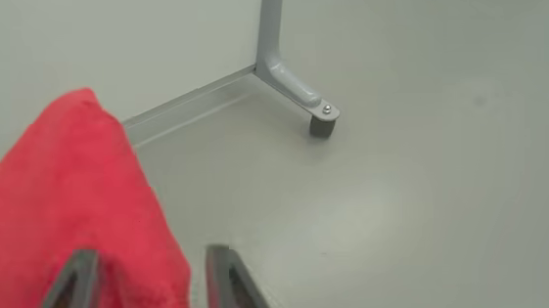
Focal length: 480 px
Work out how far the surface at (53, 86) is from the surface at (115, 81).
Approximately 11.7 cm.
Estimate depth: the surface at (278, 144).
Its depth is about 98.1 cm.
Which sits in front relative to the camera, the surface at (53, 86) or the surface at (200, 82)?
The surface at (53, 86), it seems.
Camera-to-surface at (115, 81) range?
Estimated at 80.7 cm.
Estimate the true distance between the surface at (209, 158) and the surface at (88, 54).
About 29.9 cm.
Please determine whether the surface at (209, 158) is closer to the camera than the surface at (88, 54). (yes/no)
no
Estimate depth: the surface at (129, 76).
Roughly 82.5 cm.
